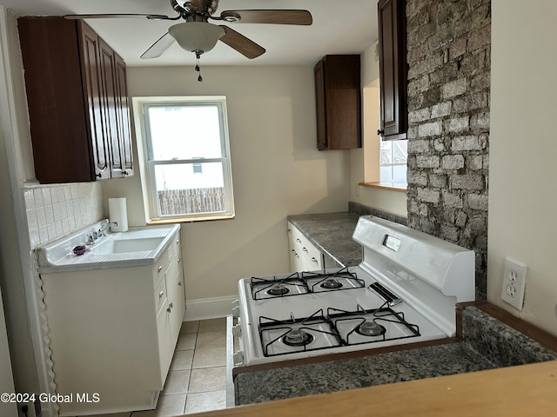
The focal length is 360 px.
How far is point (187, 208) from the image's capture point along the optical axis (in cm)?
368

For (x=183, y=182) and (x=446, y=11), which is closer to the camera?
(x=446, y=11)

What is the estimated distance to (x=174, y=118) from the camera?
3.52m

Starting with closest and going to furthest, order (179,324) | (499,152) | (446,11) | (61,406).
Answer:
(499,152) < (446,11) < (61,406) < (179,324)

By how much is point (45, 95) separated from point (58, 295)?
120 centimetres

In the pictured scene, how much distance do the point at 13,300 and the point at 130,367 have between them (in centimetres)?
78

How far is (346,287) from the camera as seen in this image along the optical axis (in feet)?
5.30

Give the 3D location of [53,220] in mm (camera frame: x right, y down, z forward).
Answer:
(-1464, 76, 2355)

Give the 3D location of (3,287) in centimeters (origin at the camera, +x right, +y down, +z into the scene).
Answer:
(-160, 46, 210)

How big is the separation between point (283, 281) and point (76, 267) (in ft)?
4.25

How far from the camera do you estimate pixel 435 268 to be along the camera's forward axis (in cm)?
115

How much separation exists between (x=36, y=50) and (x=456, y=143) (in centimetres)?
231

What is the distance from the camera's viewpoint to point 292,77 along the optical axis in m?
3.52

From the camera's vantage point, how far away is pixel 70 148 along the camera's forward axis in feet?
7.13

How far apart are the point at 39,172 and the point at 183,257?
1.63 m

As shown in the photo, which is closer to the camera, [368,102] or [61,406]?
[61,406]

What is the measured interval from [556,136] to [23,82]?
2.54m

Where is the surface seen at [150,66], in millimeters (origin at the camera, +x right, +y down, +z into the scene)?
(-1162, -1289, 3277)

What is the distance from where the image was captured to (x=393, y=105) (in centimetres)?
181

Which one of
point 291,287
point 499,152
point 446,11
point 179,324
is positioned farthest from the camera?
point 179,324

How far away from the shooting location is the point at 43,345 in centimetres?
216

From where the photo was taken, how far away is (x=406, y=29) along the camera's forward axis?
5.57ft
